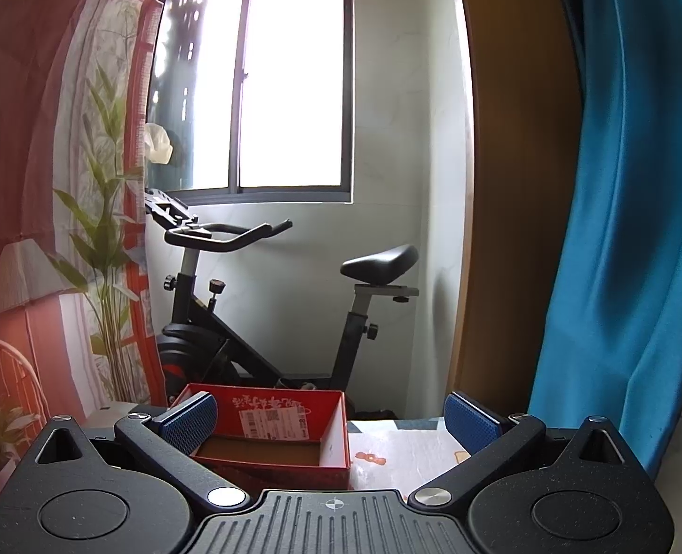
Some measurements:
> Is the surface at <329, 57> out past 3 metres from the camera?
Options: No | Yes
No
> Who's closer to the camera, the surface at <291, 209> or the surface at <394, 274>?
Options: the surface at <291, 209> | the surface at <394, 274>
the surface at <394, 274>
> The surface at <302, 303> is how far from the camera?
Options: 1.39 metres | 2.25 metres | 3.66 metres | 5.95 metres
1.39 metres
